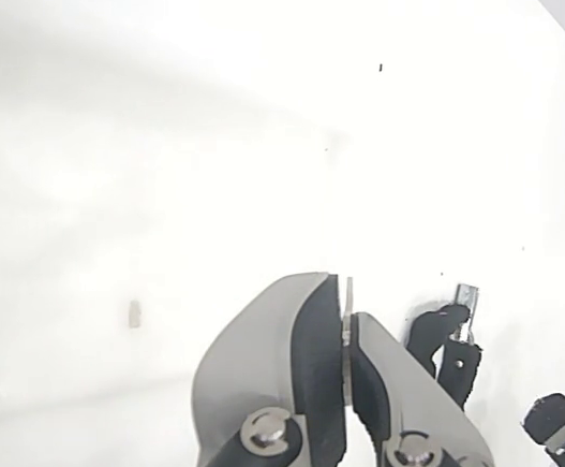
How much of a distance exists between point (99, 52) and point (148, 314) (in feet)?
0.317

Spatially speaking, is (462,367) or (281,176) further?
(462,367)

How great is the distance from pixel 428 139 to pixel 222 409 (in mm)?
310

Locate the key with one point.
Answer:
(345, 358)

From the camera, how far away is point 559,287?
0.637 metres

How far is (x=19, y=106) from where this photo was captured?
17.5cm

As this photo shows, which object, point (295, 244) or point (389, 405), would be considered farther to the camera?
point (295, 244)

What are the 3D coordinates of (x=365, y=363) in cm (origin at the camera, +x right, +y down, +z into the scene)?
(1.8, 2.9, 11.2)

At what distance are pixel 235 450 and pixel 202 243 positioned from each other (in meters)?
0.148

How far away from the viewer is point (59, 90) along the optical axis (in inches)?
7.24

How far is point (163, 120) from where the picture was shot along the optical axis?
213mm

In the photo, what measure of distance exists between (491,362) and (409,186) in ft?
0.871

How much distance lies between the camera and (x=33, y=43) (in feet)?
0.590

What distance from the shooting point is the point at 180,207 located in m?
0.220

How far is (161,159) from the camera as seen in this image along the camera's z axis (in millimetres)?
213

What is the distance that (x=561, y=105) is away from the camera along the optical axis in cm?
54.8

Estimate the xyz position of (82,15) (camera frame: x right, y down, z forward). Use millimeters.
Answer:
(-68, -73, 192)

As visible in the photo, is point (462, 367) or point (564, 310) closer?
point (462, 367)
